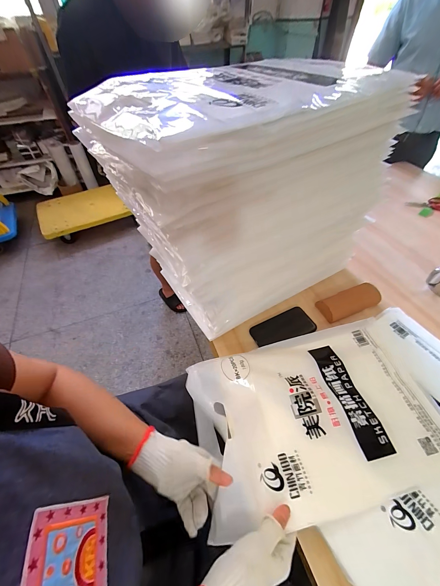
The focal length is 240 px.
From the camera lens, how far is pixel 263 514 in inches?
12.74

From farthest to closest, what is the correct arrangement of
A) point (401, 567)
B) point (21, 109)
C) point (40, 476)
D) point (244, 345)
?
point (21, 109) → point (244, 345) → point (401, 567) → point (40, 476)

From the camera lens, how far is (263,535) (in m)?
0.30

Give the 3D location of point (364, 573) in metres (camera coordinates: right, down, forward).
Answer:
(0.190, 0.370, 0.316)

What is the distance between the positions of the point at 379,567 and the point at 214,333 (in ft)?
1.34

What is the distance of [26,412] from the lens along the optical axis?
0.21 meters

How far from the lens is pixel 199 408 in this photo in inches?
16.92

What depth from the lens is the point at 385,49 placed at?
1022 millimetres

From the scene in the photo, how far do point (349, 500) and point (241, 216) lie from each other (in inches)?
17.15

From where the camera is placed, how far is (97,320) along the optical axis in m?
1.53

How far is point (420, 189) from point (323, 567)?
1.58 metres

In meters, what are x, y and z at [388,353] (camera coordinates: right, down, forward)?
(0.353, 0.128, 0.501)

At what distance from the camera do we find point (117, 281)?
5.850 ft

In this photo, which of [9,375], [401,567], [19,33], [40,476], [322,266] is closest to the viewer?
[40,476]

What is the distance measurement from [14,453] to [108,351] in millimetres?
1310

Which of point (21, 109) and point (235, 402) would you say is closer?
point (235, 402)

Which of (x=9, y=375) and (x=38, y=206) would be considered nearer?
(x=9, y=375)

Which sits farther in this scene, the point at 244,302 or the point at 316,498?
the point at 244,302

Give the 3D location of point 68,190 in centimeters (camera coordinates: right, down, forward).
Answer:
(-140.2, -94.3, 220.9)

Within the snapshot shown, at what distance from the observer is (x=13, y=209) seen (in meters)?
2.01

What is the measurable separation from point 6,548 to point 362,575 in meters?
0.42

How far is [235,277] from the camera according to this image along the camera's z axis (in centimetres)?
40.3

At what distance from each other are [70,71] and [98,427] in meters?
1.05
